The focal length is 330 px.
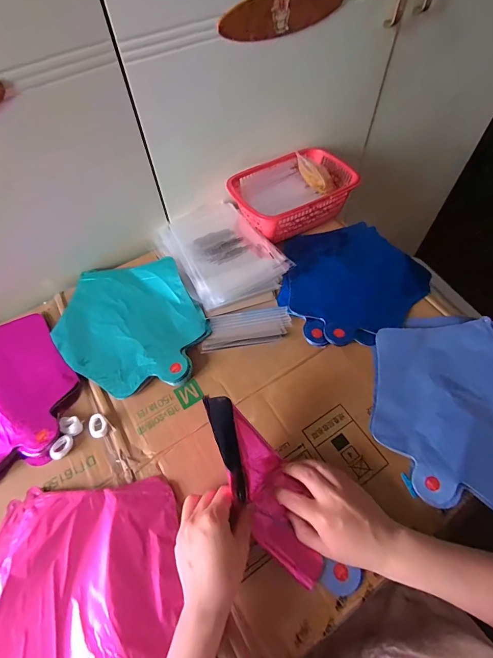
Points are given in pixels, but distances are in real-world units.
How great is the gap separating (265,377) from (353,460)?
0.506 feet

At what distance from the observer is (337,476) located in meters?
0.381

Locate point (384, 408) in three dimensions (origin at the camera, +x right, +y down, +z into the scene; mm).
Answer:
(184, 107, 445)

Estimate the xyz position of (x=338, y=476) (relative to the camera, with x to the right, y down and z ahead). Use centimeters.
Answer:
(10.5, 16.8, 38.0)

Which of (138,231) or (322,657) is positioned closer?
(322,657)

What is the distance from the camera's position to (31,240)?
59.2 cm

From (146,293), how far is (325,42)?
1.701 ft

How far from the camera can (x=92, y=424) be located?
1.452ft

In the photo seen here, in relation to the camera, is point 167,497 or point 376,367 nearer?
point 167,497

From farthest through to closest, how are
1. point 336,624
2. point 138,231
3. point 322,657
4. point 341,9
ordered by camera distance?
point 138,231 > point 341,9 > point 322,657 > point 336,624

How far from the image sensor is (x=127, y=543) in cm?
36.9

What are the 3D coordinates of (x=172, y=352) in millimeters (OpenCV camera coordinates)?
(-107, 35, 486)

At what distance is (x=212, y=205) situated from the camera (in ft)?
2.155

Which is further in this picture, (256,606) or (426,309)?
(426,309)

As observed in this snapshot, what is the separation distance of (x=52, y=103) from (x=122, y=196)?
176mm

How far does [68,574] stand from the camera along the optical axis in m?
0.361

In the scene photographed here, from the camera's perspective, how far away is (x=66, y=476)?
419 mm

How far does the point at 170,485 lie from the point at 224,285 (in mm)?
291

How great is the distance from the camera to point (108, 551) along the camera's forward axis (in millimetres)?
367

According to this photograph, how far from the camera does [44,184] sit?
60.0 centimetres

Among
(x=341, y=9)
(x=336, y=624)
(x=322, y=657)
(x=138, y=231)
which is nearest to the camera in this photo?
(x=336, y=624)

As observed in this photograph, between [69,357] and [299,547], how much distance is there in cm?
39.9

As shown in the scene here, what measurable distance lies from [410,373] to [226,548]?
0.322 m
